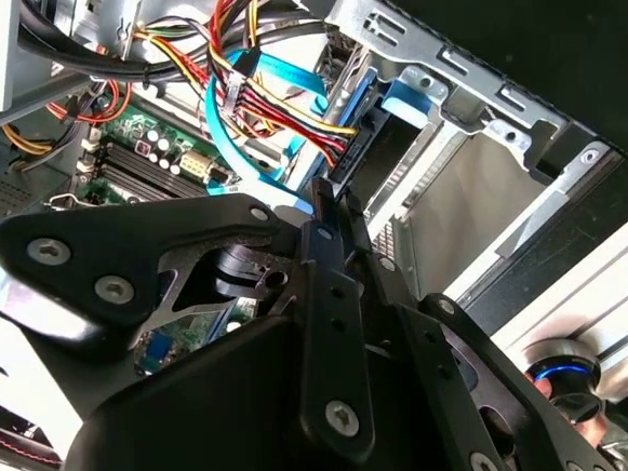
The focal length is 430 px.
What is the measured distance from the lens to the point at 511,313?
172mm

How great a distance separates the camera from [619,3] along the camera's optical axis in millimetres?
113

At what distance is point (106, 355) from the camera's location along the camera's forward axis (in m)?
0.068

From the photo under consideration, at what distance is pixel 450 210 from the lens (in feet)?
0.899

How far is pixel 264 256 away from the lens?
4.33 inches

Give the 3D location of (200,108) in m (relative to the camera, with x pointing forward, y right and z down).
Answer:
(0.314, -0.084, -0.094)

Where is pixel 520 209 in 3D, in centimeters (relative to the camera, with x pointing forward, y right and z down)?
(16.1, 7.7, -1.0)

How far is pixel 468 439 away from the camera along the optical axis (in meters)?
0.071

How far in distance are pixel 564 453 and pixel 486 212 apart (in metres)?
0.158

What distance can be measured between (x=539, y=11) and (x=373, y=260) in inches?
3.21

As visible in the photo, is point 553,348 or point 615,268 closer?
point 615,268

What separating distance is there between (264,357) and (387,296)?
45 millimetres

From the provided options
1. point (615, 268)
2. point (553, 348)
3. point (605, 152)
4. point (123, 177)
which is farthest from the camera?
point (553, 348)

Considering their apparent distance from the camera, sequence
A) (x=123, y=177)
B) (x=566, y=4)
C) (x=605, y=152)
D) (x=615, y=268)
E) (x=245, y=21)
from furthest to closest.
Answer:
(x=615, y=268) → (x=123, y=177) → (x=245, y=21) → (x=605, y=152) → (x=566, y=4)

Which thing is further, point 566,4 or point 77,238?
point 566,4

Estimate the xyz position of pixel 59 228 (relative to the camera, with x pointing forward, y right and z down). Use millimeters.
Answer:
(76, -46, -1)

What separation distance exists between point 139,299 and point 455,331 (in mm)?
80

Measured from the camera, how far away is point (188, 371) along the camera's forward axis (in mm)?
68

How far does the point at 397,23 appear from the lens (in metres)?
0.126

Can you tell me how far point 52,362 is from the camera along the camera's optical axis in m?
0.065

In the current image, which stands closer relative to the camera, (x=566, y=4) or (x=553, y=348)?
(x=566, y=4)

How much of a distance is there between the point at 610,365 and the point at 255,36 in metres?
0.439

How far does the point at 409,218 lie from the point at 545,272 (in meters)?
0.181
